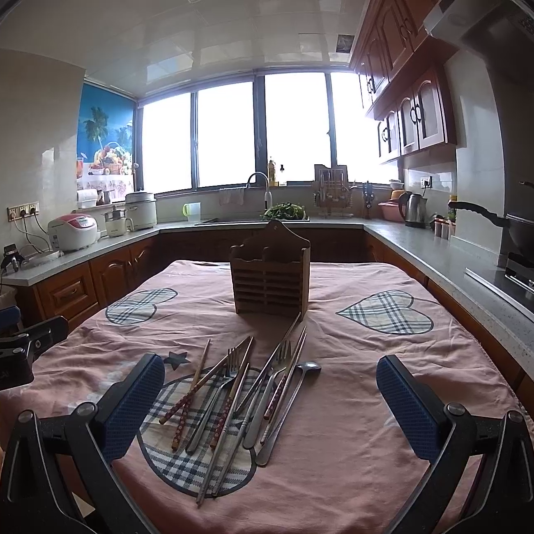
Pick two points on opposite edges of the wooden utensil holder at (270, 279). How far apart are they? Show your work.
Real size ≈ 19.0 cm
Edge pixels: (267, 314), (271, 220)
Size in pixels = √((271 − 267)² + (314 − 220)²) = 94 px
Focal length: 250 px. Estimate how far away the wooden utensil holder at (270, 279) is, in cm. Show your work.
Depth = focal length × real size ÷ size in pixels = 250 × 19.0 ÷ 94 = 50.5 cm
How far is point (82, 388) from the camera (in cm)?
27.3
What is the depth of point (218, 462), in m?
0.200
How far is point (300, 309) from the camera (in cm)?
47.7
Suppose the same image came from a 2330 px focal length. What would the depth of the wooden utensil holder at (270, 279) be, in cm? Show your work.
Depth = focal length × real size ÷ size in pixels = 2330 × 19.0 ÷ 94 = 471.0 cm
